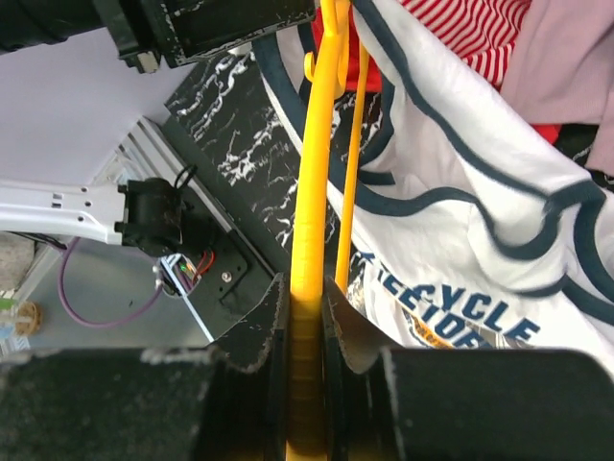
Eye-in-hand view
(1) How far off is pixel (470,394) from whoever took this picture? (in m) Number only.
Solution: 0.032
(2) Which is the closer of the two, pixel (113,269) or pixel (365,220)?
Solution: pixel (365,220)
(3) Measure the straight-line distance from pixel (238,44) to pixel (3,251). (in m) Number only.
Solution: 0.776
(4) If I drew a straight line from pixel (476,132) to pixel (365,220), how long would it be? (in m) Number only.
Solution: 0.109
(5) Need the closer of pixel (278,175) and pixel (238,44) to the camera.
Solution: pixel (238,44)
